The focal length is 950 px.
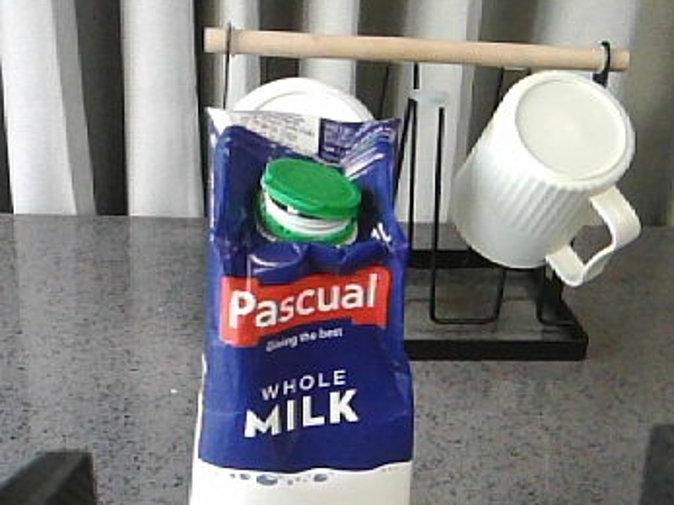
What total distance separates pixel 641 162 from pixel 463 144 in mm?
162

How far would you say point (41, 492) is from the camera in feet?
0.331

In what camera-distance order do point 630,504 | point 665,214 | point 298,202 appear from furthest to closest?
point 665,214 → point 630,504 → point 298,202

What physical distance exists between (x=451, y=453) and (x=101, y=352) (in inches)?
8.24

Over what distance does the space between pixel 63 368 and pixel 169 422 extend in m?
0.081

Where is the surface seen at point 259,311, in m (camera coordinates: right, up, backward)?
(-0.022, -0.017, -0.274)

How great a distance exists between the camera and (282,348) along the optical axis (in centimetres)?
28.2

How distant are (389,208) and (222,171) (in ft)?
0.169

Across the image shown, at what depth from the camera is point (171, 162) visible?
71.3cm

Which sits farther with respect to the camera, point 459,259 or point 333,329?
point 459,259

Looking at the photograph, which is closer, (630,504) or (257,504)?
(257,504)

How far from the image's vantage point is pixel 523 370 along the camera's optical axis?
0.560 metres

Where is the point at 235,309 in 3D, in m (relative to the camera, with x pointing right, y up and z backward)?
(-0.028, -0.016, -0.272)

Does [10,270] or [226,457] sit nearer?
[226,457]

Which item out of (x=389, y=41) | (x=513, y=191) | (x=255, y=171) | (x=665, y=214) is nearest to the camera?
(x=255, y=171)

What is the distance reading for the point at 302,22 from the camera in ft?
2.270

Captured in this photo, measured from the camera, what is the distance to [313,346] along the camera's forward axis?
11.32 inches

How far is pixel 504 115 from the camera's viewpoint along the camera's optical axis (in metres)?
0.505

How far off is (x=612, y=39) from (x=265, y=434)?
50.7 centimetres

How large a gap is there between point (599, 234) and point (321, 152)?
279 mm

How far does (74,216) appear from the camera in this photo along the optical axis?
72.2 centimetres

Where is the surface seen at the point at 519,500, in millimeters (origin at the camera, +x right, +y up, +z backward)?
(87, -118, -453)

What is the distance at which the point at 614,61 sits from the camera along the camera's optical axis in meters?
0.550
